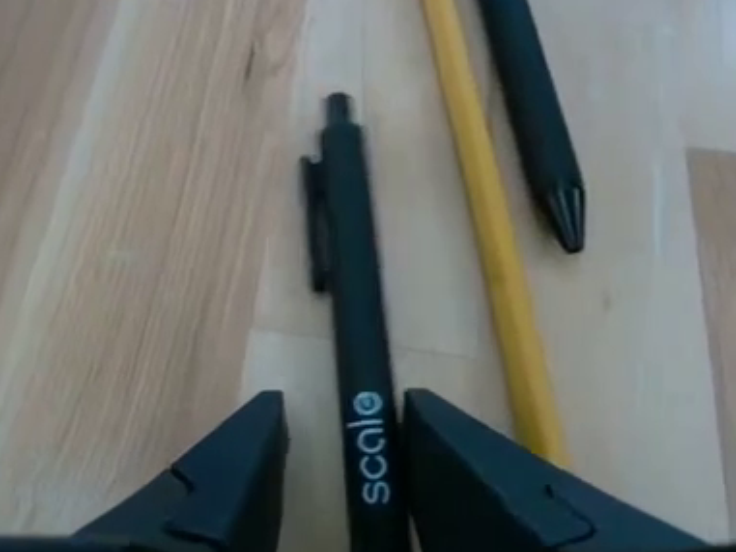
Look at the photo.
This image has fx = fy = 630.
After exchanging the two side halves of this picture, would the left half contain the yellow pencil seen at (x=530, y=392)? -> Yes.
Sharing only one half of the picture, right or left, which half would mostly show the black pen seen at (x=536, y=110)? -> Right.
